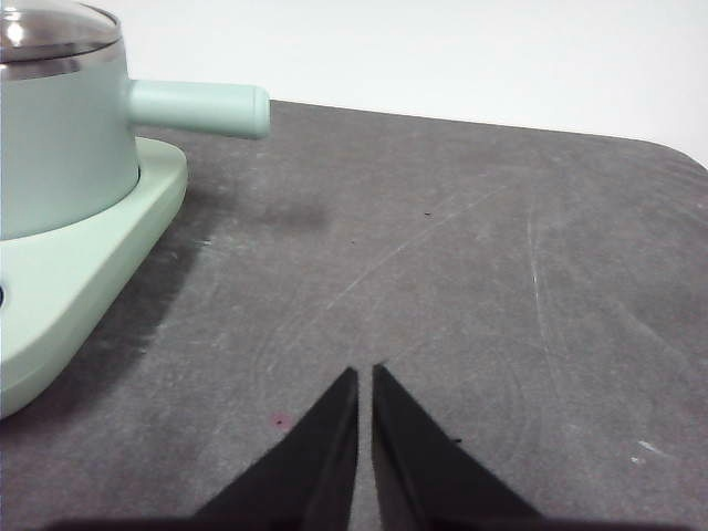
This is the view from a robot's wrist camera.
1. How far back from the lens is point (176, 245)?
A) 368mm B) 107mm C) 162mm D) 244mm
A) 368mm
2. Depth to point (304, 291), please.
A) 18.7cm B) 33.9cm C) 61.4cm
B) 33.9cm
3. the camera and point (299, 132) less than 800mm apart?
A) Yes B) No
A) Yes
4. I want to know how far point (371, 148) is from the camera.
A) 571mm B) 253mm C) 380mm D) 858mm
A) 571mm
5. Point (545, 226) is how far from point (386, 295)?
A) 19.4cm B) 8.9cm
A) 19.4cm
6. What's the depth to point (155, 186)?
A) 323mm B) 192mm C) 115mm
A) 323mm
